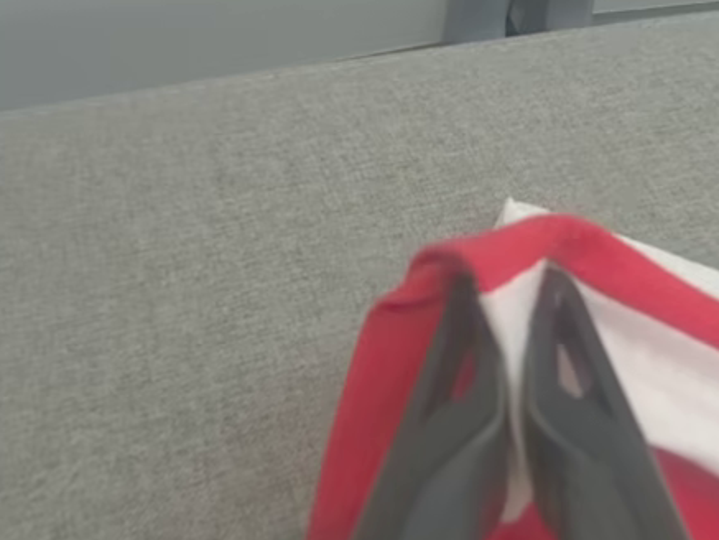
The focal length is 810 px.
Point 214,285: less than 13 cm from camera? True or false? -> False
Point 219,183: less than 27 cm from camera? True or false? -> True
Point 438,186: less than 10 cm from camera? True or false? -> False
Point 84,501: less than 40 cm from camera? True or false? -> True
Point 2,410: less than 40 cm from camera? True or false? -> True
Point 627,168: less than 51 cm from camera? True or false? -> True
